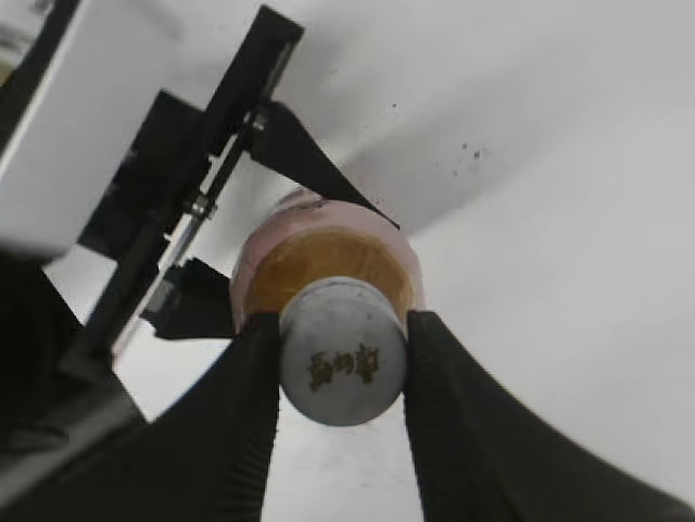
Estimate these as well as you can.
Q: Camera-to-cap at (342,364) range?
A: Approximately 11.0 cm
